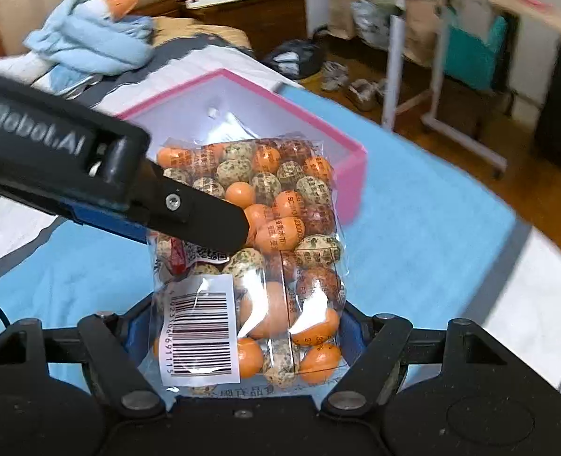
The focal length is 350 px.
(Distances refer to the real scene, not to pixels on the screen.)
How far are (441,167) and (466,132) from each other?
929mm

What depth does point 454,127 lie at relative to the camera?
1.240 meters

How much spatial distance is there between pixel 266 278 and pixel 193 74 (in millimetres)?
750

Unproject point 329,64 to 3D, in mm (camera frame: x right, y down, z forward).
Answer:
(245, -766, 1508)

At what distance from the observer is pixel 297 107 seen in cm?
40.1

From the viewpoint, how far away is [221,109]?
0.551m

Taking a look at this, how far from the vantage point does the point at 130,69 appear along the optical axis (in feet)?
2.582

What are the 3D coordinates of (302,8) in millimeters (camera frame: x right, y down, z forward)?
(104, -830, 1136)

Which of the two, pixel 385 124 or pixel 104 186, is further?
pixel 385 124

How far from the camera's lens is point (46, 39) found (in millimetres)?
681

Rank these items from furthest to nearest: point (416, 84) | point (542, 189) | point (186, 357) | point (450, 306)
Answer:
1. point (416, 84)
2. point (542, 189)
3. point (450, 306)
4. point (186, 357)

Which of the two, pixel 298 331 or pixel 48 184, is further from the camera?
pixel 298 331

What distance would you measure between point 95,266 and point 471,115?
1485 mm

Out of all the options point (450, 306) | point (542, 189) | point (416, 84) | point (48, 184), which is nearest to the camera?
point (48, 184)

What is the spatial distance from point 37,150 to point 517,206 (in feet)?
4.205

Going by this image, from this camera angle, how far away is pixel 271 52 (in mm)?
1151

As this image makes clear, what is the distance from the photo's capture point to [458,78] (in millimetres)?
1188

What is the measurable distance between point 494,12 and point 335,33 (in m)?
0.843

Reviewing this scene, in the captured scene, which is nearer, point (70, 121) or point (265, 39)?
point (70, 121)

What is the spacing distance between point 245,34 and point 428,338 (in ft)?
3.974

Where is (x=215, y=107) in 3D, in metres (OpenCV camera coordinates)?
(-0.104, -0.198, 0.541)

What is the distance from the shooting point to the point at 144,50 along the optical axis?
79.1 cm

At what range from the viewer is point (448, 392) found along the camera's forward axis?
0.187 feet
